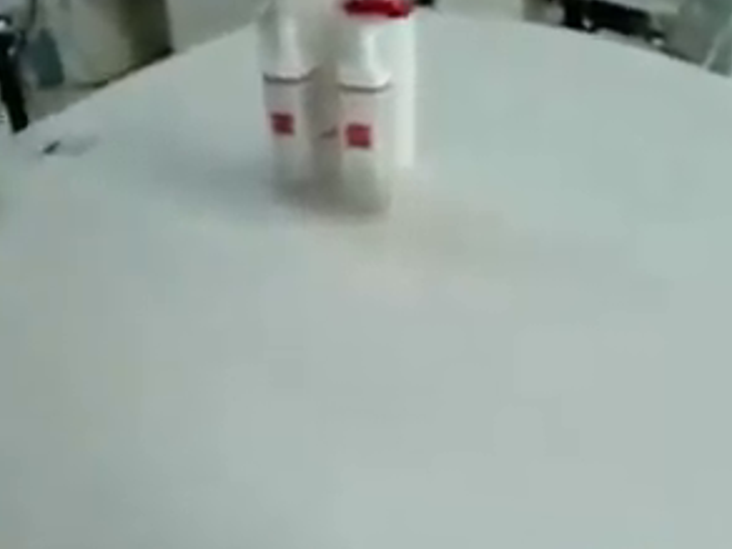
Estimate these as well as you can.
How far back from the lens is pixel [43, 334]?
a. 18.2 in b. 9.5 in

b

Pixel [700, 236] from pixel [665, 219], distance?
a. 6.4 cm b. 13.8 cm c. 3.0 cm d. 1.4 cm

c

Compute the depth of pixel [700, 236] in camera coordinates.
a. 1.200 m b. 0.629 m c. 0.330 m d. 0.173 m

c

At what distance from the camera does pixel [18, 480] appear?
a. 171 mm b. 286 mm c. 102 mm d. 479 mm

a

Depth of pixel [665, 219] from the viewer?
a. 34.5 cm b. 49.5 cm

a

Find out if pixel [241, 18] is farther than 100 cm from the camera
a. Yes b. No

a

